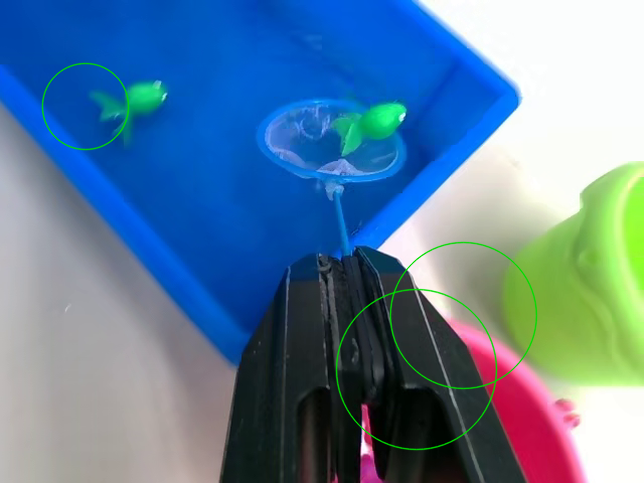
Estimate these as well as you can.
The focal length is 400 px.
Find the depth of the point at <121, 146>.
Roughly 199 millimeters.
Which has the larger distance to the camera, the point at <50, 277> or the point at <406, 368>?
The point at <50, 277> is deeper.
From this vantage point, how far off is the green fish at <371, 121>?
The green fish at <371, 121> sits about 190 millimeters away.
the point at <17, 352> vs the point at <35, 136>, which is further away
The point at <17, 352>.
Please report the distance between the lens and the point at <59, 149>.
Somewhere near 142 millimeters.
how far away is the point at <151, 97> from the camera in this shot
Estimated at 200 millimeters.
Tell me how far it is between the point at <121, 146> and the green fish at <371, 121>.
They're about 127 millimeters apart.
